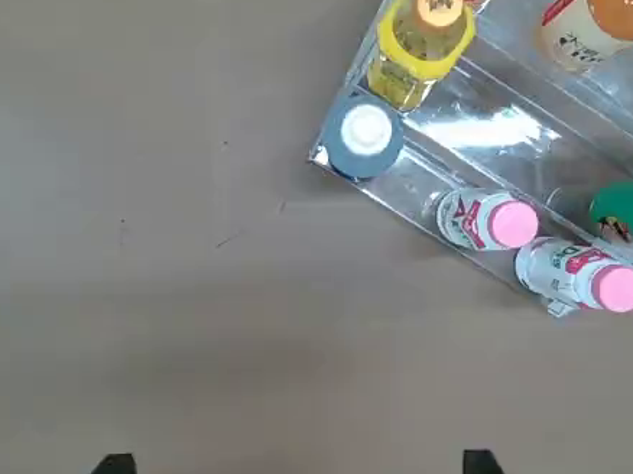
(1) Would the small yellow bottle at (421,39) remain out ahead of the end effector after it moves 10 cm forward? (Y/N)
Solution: Y
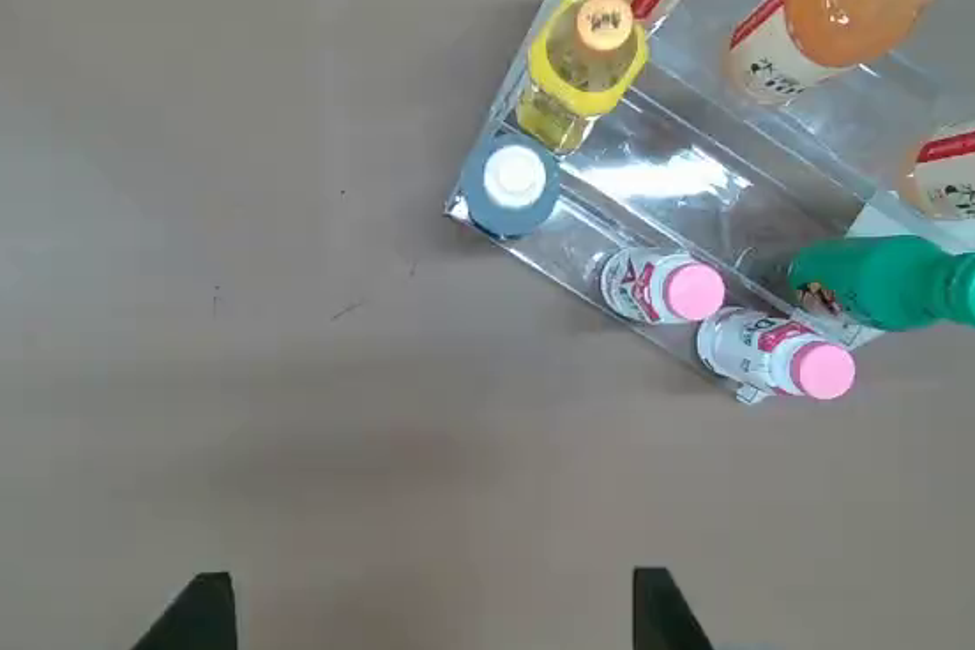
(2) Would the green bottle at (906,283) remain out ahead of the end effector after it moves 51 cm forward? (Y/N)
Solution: N
